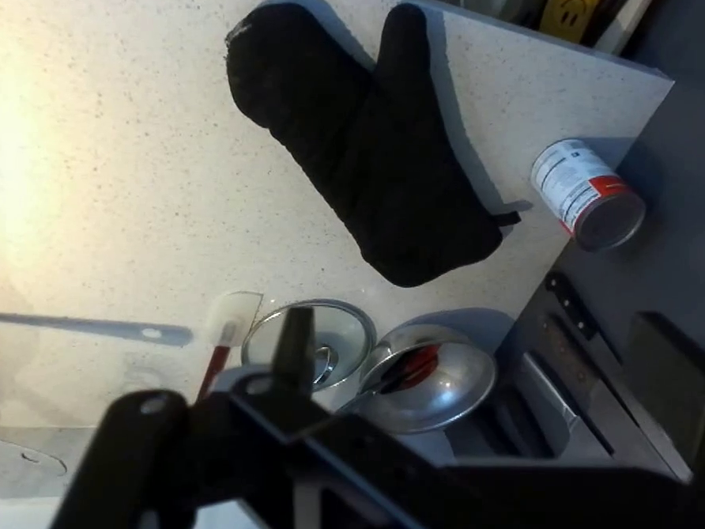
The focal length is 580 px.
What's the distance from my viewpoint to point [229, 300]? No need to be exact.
Point [229, 300] is at a depth of 69 centimeters.
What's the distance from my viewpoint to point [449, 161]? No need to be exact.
Point [449, 161] is at a depth of 58 centimeters.
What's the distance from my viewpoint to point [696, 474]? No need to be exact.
Point [696, 474] is at a depth of 9 centimeters.
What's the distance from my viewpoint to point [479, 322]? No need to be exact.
Point [479, 322] is at a depth of 82 centimeters.
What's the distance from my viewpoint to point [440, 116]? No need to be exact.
Point [440, 116] is at a depth of 56 centimeters.
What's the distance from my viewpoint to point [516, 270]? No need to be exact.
Point [516, 270] is at a depth of 76 centimeters.
